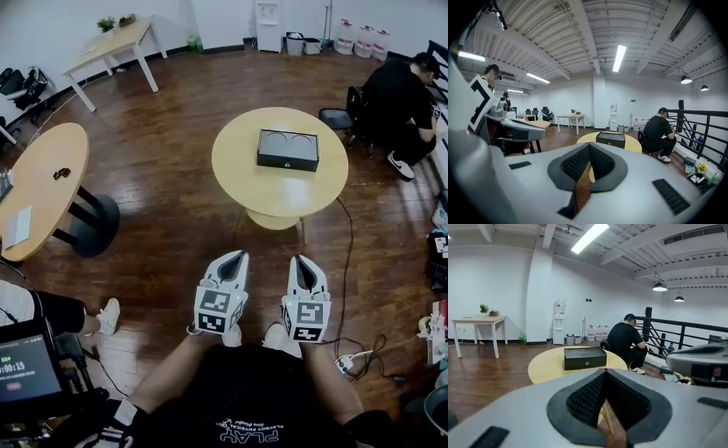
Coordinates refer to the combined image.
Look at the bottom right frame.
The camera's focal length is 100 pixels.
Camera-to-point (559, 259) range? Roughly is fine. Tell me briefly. The range from the camera to point (559, 259) is 2.5 m.
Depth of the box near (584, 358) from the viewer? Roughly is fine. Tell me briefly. In this image, the depth of the box near (584, 358) is roughly 0.6 m.
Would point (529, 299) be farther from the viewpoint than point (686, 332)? No.
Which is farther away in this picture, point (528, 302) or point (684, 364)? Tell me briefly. Of point (528, 302) and point (684, 364), the one sitting further away is point (528, 302).
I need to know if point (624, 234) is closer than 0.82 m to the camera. No.
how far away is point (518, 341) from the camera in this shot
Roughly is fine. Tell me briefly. From the lens, point (518, 341) is about 2.8 m away.
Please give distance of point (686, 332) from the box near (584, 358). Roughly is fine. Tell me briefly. The distance of point (686, 332) from the box near (584, 358) is about 5.9 m.
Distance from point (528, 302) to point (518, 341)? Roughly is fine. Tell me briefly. A string stretched from point (518, 341) to point (528, 302) would measure 1.1 m.
